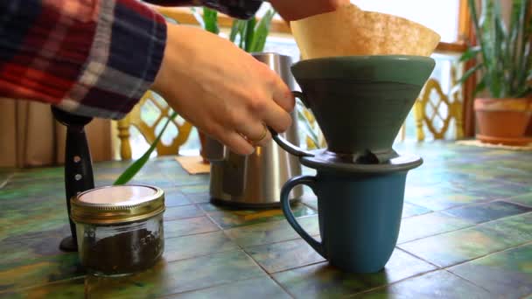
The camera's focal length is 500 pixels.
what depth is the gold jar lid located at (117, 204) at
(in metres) Roughly 0.474 m.
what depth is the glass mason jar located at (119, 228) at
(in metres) Roughly 0.477 m.
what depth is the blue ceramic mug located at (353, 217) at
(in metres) Roughly 0.474 m.
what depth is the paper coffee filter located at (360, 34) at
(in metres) Roughly 0.444 m.
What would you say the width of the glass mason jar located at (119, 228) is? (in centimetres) My estimate is 9.2 cm.
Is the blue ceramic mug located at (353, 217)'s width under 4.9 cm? nope
